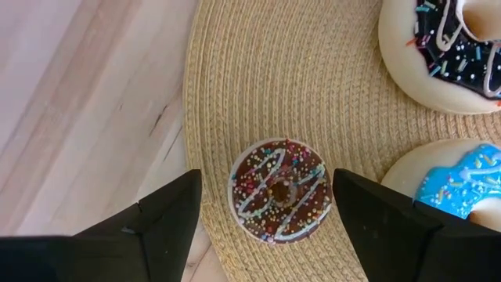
Prompt: What's the distance from the claw tips to the smaller sprinkled donut @ (279, 183)? Reply in plain English.
Response: 0.003 metres from the fingertips.

